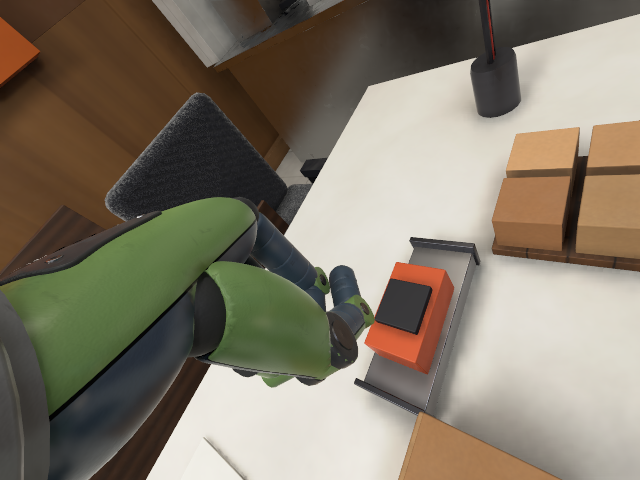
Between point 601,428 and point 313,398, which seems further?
point 313,398

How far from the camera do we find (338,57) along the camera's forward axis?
1.561m

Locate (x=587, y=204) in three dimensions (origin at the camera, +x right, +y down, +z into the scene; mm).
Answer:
(352, -47, 406)

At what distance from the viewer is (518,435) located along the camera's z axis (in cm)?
38.4

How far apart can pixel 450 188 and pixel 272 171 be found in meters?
0.749

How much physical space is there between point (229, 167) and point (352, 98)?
99.8 cm

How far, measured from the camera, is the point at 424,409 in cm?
41.7

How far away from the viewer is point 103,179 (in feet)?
5.915

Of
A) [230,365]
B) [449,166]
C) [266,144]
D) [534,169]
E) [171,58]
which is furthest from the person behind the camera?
[266,144]

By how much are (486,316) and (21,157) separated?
2.110 meters

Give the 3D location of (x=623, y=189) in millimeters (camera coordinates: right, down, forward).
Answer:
(387, -64, 394)

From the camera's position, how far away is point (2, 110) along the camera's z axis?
147.6 centimetres

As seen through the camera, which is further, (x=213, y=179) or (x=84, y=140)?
(x=84, y=140)

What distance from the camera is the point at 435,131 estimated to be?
0.775 meters

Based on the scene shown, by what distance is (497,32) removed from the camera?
117.5 centimetres

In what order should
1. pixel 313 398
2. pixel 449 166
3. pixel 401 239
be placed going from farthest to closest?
1. pixel 449 166
2. pixel 401 239
3. pixel 313 398

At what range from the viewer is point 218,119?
1.023 metres

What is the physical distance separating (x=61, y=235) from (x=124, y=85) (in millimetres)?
1142

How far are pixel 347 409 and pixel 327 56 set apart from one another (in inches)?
63.98

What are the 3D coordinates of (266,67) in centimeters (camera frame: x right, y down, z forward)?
(-31.6, -101.8, 182.5)

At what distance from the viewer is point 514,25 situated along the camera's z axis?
113.4 cm

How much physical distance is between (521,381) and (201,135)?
1.010 metres

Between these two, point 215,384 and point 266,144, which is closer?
point 215,384
